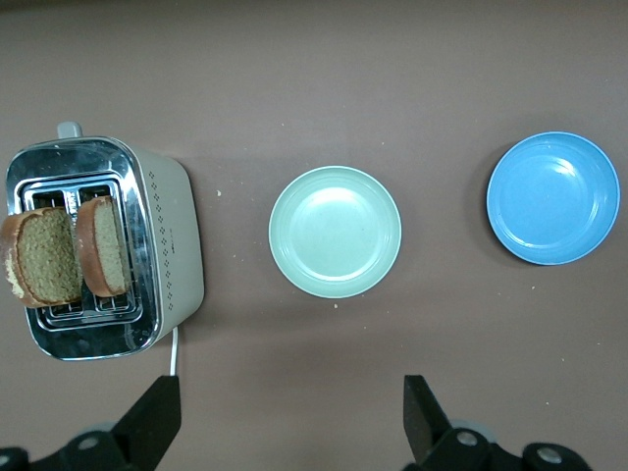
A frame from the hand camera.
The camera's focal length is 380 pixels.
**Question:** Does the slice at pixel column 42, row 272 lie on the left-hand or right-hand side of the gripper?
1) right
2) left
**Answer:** 2

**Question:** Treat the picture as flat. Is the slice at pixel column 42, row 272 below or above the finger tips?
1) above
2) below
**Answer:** 1

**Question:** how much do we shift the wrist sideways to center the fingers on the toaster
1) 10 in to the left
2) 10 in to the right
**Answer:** 1

